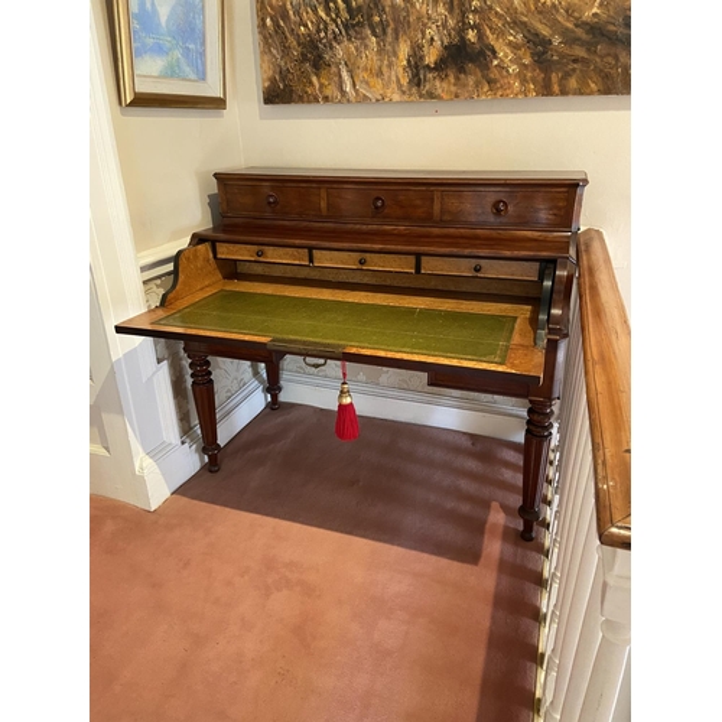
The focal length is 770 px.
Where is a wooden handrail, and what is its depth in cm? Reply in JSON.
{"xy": [607, 387], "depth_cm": 132.1}
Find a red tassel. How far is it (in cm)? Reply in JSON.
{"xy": [345, 412], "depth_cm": 219.5}
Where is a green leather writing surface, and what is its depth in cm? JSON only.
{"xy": [353, 325], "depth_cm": 208.9}
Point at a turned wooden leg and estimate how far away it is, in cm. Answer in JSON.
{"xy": [535, 462], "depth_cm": 216.2}
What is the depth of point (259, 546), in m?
2.285
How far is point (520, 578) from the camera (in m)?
2.144
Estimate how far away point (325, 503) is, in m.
2.462
